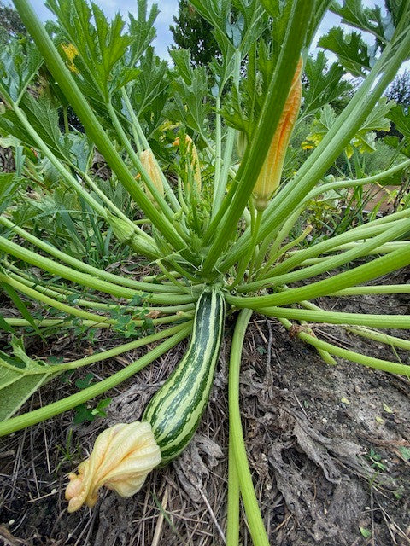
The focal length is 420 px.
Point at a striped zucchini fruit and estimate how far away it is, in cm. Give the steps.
Position in the image: (189, 380)
Edge pixels: (161, 465), (219, 291)
Apparent size = sqrt((219 - 161)**2 + (465 - 291)**2) = 183 px
Real size ~ 17.1 cm
Depth = focal length * real size / apparent size = 420 * 17.1 / 183 = 39.2 cm
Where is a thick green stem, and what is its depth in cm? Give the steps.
Position in the image: (238, 435)
Edge pixels: (242, 310), (254, 544)
Apparent size = sqrt((254 - 242)**2 + (544 - 310)**2) = 234 px
Real size ~ 19.3 cm
Depth = focal length * real size / apparent size = 420 * 19.3 / 234 = 34.6 cm
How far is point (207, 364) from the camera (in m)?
0.407
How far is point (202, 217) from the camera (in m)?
0.459
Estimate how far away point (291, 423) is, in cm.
41.4
